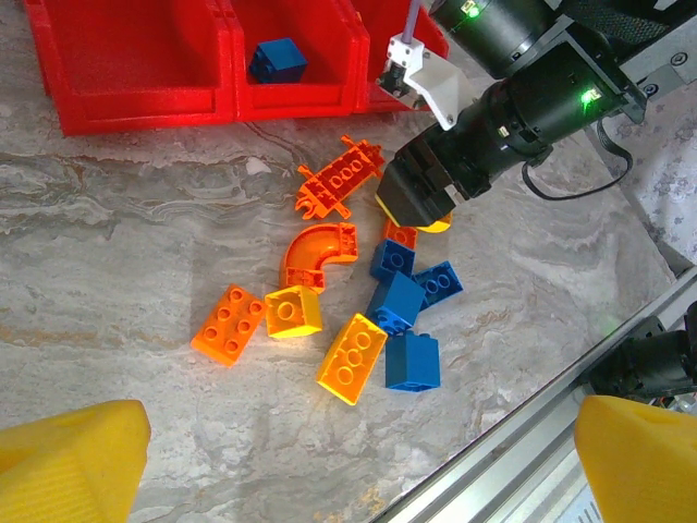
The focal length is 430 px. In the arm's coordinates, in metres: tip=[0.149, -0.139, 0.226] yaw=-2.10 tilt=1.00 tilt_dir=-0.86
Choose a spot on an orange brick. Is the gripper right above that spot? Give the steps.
Orange brick: pixel (237, 313)
Where the gripper would land: (202, 457)
Error right in the image ≈ 0.007 m
Error up in the image ≈ 0.092 m
Image right, in the arm's axes = (cos(yaw), sin(yaw)) = (cos(-2.10), sin(-2.10)) = (-0.505, -0.863)
Image up, in the arm's axes = (-sin(yaw), cos(yaw)) = (0.863, -0.505)
Move = error right × image right + error up × image up = 0.007 × (-0.505, -0.863) + 0.092 × (0.863, -0.505) = (0.076, -0.053) m
New position = tip + move = (0.149, -0.139) + (0.076, -0.053) = (0.225, -0.192) m
Length of the move = √(0.076² + (-0.053)²) = 0.093 m
Lined up (within 0.02 m)? 0.093 ≥ 0.02, so no
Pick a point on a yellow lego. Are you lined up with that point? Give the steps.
Yellow lego: pixel (352, 356)
Where the gripper would land: (202, 457)
Error right in the image ≈ 0.097 m
Error up in the image ≈ 0.073 m
Image right, in the arm's axes = (cos(yaw), sin(yaw)) = (cos(-2.10), sin(-2.10)) = (-0.505, -0.863)
Image up, in the arm's axes = (-sin(yaw), cos(yaw)) = (0.863, -0.505)
Move = error right × image right + error up × image up = 0.097 × (-0.505, -0.863) + 0.073 × (0.863, -0.505) = (0.014, -0.121) m
New position = tip + move = (0.149, -0.139) + (0.014, -0.121) = (0.163, -0.260) m
Length of the move = √(0.014² + (-0.121)²) = 0.122 m
Lined up (within 0.02 m)? 0.122 ≥ 0.02, so no
